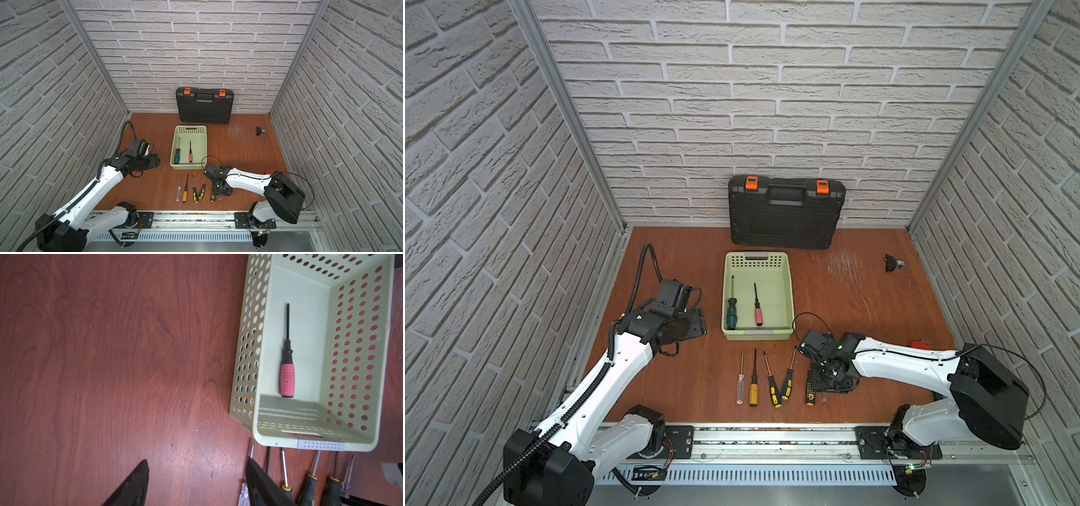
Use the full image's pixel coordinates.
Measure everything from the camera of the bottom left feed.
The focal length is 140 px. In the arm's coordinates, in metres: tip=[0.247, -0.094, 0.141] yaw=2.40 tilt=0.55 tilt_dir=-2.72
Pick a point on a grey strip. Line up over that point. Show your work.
Grey strip: pixel (320, 445)
Spot straight below the gripper: (179, 419)
Offset right in the image ≈ 0.170 m
Offset up in the image ≈ -0.022 m
Image right, in the arm's axes = (cos(yaw), sin(yaw)) = (cos(2.40), sin(2.40)) = (-0.737, 0.675)
Image up, in the arm's axes = (-sin(yaw), cos(yaw)) = (-0.675, -0.737)
Move = offset right × image right + offset up × image up = 0.170 × (-0.737, 0.675) + (-0.022) × (-0.675, -0.737) = (-0.110, 0.131) m
New position = tip + move = (0.247, -0.094) + (-0.110, 0.131) = (0.137, 0.037) m
Distance to move = √((-0.110)² + 0.131²) = 0.171 m
Already lined up (within 0.02 m)? 0.171 ≥ 0.02, so no
